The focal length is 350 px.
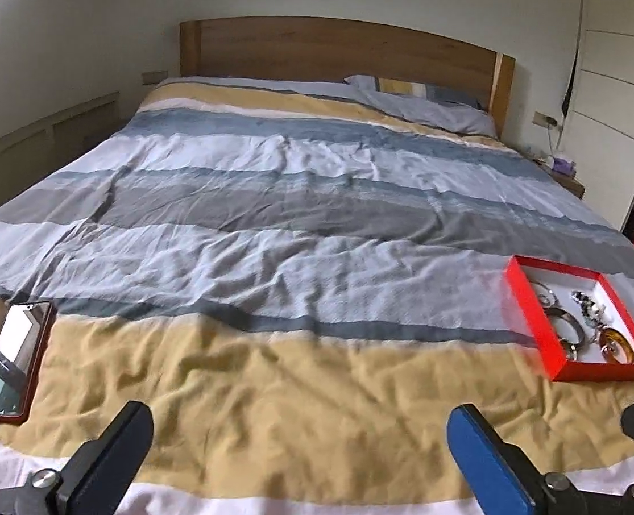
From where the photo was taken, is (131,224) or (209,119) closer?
(131,224)

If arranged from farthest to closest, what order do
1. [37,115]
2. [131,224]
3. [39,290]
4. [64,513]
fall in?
1. [37,115]
2. [131,224]
3. [39,290]
4. [64,513]

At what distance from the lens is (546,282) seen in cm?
48.2

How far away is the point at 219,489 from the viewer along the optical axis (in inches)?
8.04

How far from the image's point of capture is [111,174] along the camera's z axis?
68.3 centimetres

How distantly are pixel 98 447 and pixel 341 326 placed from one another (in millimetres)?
308

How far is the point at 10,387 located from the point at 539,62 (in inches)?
100.79

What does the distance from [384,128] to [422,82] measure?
71.1cm

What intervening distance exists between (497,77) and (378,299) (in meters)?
1.909

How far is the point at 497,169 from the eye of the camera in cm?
105.0

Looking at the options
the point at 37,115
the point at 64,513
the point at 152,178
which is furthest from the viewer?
the point at 37,115

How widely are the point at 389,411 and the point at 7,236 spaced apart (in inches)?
26.40

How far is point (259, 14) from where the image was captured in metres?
1.561

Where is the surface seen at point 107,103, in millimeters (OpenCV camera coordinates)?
(-1222, -976, 1686)

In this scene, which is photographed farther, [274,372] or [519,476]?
[274,372]

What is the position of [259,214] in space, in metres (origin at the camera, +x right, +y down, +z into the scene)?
(-0.092, -0.071, 0.558)

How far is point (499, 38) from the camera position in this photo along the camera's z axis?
5.089ft

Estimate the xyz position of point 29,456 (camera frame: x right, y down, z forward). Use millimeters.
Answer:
(-254, 164, 190)

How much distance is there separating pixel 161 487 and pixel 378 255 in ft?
1.286

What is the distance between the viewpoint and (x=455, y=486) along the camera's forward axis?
21.3 centimetres

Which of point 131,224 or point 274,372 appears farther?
point 131,224

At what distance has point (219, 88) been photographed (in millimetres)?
1408

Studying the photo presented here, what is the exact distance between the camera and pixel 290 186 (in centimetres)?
67.1
